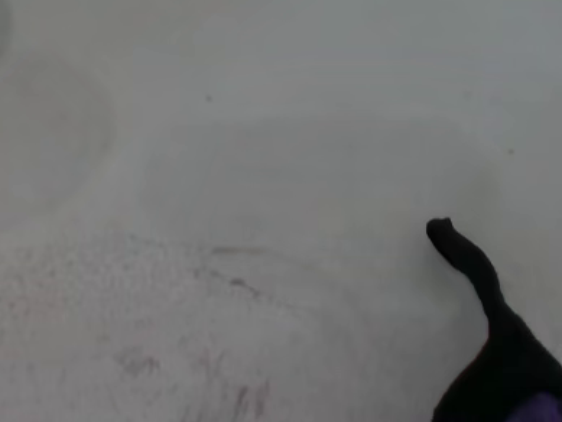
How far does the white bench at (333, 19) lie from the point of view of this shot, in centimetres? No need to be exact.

About 27 cm.

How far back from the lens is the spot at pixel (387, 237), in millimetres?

About 224 mm.

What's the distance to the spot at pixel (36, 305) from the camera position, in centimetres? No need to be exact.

About 22 cm.

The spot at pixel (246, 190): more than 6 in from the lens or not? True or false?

True.

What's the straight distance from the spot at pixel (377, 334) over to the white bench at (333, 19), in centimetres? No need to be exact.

About 11 cm.

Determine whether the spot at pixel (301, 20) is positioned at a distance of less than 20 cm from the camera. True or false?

False.

